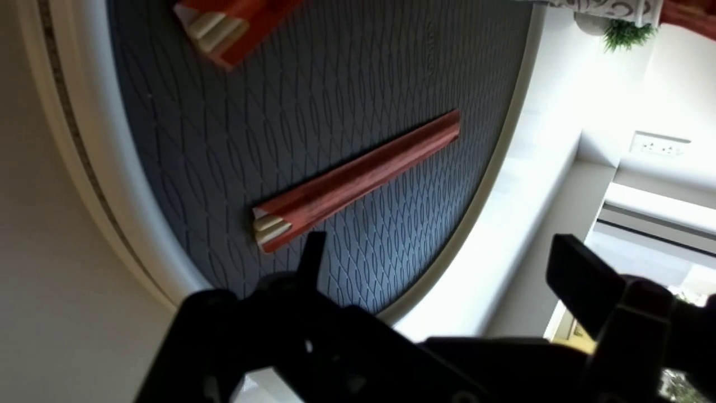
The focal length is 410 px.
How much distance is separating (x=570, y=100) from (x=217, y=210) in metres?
0.784

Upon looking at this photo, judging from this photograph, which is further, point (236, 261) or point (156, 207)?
point (236, 261)

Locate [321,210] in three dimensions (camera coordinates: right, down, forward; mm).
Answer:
(-22, 4, 234)

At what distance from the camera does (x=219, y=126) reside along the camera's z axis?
163mm

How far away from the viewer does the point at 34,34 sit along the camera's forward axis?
0.114 meters

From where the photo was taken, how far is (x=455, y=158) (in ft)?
1.241

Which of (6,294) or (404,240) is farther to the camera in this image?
(404,240)

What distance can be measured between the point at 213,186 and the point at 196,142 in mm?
21

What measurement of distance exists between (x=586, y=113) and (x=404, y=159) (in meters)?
0.890

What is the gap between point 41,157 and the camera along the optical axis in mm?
132

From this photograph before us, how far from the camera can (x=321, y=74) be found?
202 millimetres

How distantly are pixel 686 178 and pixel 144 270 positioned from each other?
1232 millimetres

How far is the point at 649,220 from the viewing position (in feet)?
3.491

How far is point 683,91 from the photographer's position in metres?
0.858

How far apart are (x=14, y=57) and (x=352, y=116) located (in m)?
0.149

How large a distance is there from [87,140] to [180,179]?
37 mm

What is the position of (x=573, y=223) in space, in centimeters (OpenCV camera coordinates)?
(52.9, 5.1, 102.5)

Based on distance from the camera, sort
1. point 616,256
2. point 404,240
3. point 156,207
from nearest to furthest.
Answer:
point 156,207, point 404,240, point 616,256

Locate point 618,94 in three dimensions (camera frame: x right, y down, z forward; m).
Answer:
(0.580, -0.245, 0.923)

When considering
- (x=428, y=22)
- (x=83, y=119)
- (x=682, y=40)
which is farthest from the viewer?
(x=682, y=40)

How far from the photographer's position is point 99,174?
5.02 inches

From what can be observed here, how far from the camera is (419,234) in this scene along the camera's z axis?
36.9 cm

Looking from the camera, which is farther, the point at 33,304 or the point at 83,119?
the point at 33,304
